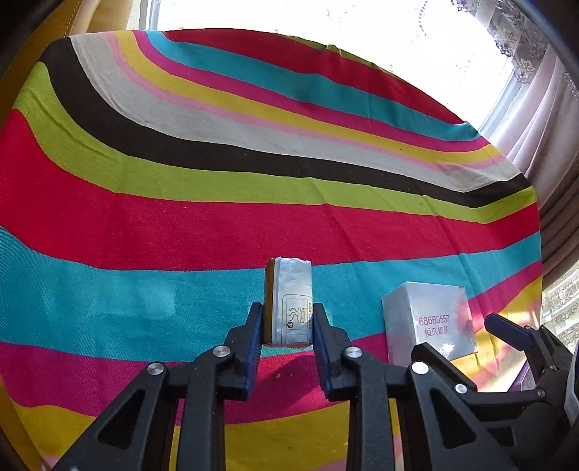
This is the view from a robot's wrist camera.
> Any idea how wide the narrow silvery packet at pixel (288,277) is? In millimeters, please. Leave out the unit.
23
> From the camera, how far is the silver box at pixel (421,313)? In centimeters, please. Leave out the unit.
13.2
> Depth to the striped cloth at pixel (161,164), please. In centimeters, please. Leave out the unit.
18.1
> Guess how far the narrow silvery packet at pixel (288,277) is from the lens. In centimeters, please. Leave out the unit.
11.2
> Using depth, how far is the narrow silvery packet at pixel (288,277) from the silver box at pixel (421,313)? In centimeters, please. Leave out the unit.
10.1
